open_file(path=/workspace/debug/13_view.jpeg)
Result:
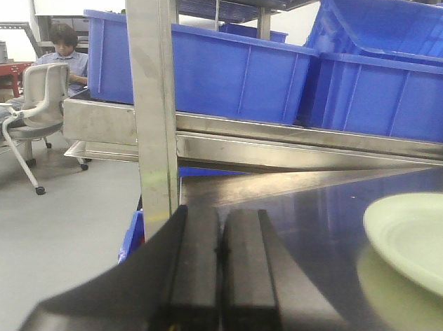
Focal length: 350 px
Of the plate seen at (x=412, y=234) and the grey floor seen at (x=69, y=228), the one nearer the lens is the plate.
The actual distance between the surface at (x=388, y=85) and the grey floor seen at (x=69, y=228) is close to 1767 mm.
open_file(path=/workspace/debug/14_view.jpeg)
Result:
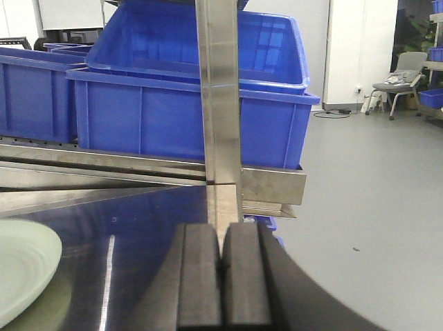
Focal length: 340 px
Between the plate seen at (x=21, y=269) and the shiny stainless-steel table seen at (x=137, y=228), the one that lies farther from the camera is the shiny stainless-steel table.
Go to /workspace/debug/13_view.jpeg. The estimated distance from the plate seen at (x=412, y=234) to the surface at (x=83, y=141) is 529 mm.
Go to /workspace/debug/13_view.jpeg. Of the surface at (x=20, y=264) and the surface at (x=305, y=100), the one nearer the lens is the surface at (x=305, y=100).
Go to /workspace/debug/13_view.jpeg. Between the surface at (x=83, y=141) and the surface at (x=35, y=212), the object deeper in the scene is the surface at (x=35, y=212).
